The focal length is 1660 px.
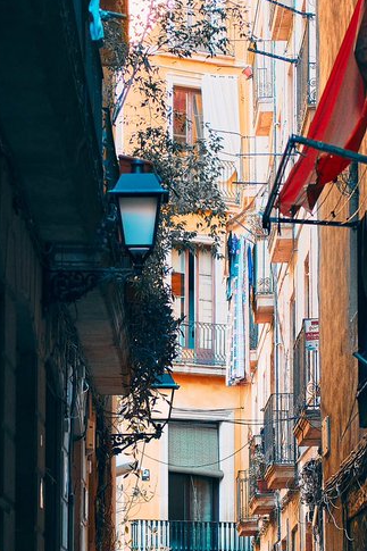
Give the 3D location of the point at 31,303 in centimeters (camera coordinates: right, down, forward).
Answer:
(-110, 21, 1205)

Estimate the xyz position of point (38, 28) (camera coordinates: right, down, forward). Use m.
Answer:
(-0.74, -1.25, 8.43)

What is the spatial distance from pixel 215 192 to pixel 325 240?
2539 millimetres

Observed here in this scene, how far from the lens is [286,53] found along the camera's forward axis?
91.3ft

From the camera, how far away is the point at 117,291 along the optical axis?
591 inches

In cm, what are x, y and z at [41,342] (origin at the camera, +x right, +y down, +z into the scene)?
(-110, 52, 1285)

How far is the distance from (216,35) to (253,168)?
17739 mm

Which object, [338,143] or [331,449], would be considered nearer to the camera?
[338,143]

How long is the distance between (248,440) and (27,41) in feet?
106

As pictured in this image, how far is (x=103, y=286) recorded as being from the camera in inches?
563

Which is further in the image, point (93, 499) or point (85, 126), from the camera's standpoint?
point (93, 499)

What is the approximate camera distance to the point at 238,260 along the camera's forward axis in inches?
1390

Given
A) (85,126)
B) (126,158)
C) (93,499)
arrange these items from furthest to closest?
1. (93,499)
2. (126,158)
3. (85,126)

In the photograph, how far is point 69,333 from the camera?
1559 centimetres

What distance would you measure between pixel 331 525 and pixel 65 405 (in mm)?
3118

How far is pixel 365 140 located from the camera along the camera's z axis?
13.8 m

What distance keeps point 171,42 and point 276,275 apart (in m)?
15.4

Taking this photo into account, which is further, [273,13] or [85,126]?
[273,13]

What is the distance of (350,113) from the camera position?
11.6 metres

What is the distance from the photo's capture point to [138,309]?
17.8m

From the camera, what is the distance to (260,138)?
3332cm

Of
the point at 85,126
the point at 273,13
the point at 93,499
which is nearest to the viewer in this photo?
the point at 85,126

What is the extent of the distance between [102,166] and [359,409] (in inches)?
100
